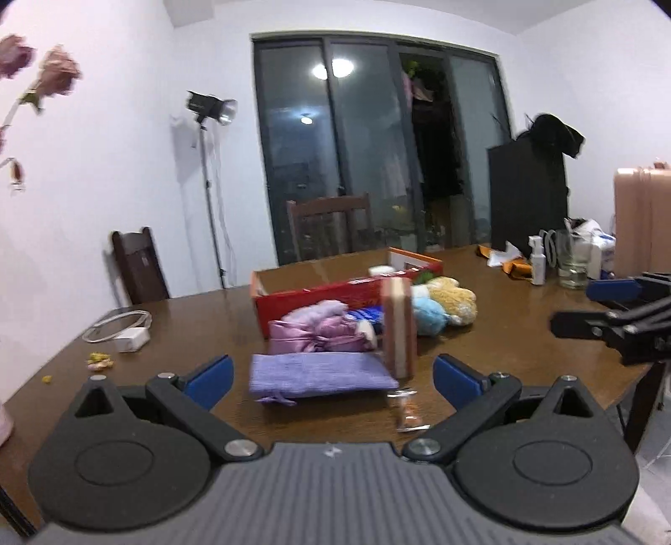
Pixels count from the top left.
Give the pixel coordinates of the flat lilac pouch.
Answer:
(320,372)
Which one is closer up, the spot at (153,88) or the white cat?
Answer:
not in frame
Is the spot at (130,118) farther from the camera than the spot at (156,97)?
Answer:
no
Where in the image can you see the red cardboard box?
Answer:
(316,297)
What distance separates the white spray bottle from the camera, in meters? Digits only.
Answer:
0.533
